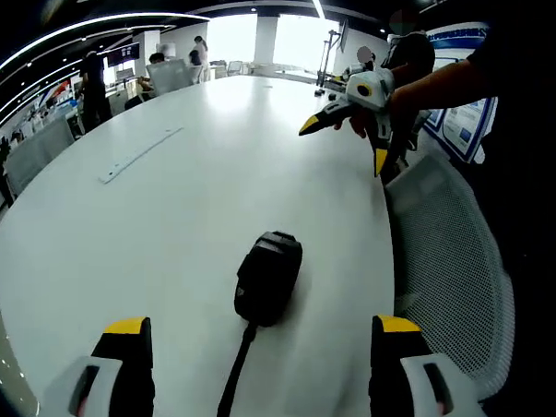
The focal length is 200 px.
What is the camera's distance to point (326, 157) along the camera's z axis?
0.460m

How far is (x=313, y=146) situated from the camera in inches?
19.50

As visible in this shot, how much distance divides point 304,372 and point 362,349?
2.95 inches

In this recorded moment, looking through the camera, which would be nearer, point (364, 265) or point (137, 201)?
point (364, 265)

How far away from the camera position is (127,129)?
1.742 ft

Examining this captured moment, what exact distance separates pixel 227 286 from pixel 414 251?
30.5cm

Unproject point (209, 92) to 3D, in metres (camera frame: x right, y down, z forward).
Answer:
(-0.370, -0.655, 0.905)

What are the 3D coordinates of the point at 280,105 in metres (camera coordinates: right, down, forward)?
(0.015, -0.447, 0.765)

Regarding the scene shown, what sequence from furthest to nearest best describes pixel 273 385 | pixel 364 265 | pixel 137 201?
pixel 137 201 → pixel 364 265 → pixel 273 385

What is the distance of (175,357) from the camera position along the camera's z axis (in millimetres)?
139

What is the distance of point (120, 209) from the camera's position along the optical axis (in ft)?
0.880

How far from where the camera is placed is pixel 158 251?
0.748ft

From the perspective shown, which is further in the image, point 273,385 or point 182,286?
point 182,286

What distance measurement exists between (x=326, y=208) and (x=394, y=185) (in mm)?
202

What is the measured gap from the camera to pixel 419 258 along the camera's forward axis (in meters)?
0.254

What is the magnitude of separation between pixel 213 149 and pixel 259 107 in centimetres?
40.3

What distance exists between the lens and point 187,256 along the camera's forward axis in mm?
230
